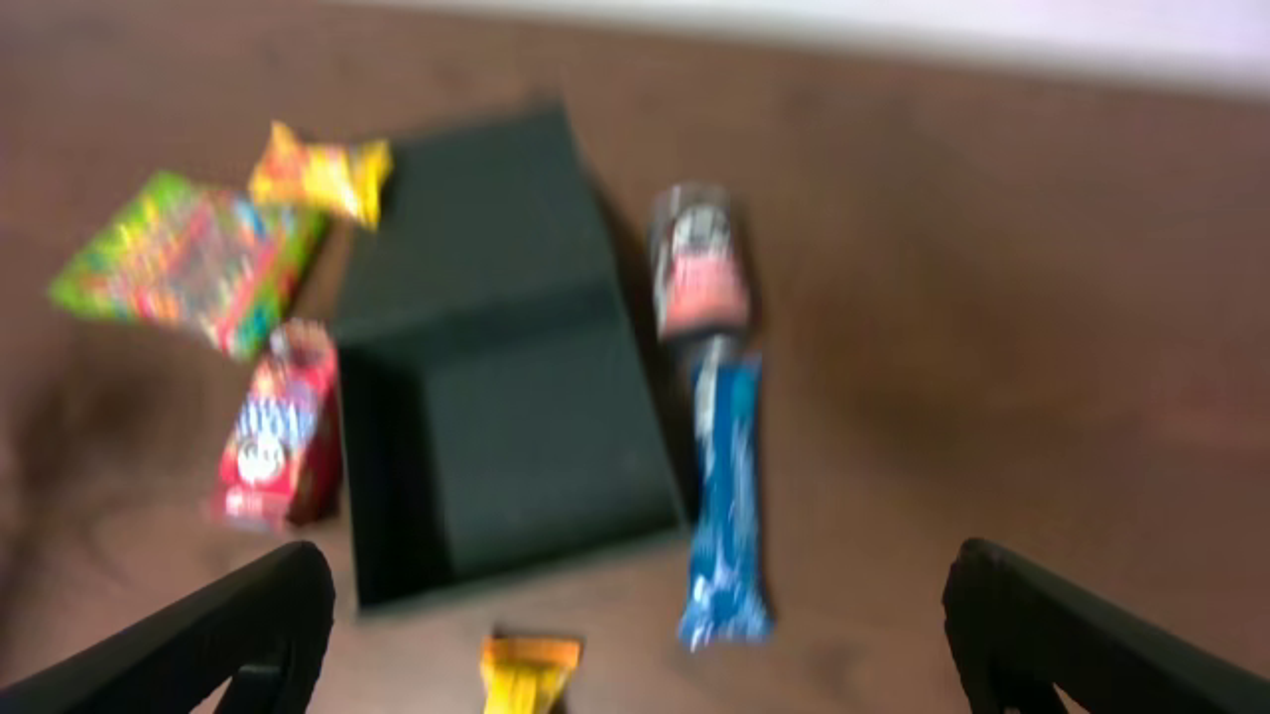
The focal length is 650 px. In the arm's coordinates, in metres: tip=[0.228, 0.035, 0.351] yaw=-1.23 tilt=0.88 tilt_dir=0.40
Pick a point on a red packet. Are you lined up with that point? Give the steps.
Red packet: pixel (280, 459)
Where the gripper would land, going straight down: (664, 645)
Gap right in the image: about -0.258 m
Gap up in the image: about 0.112 m
Image right, in the arm's axes = (cos(yaw), sin(yaw)) = (cos(-1.23), sin(-1.23)) = (0.334, -0.942)
Image up, in the arm's axes = (-sin(yaw), cos(yaw)) = (0.942, 0.334)
Move = gap right * image right + gap up * image up = -0.258 * (0.334, -0.942) + 0.112 * (0.942, 0.334) = (0.019, 0.280) m
New position = tip + move = (0.228, 0.035) + (0.019, 0.280) = (0.247, 0.315) m
Distance to move = sqrt(0.019^2 + 0.280^2) = 0.281 m
Lined up (within 0.02 m)? 0.281 >= 0.02, so no
